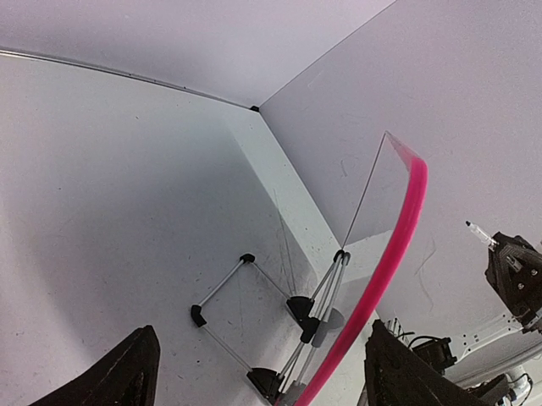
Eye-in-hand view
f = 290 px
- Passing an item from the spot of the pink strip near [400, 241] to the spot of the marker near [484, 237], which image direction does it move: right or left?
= right
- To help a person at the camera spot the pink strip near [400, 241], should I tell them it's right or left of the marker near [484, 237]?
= left
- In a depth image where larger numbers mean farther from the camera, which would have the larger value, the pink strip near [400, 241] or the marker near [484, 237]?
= the marker
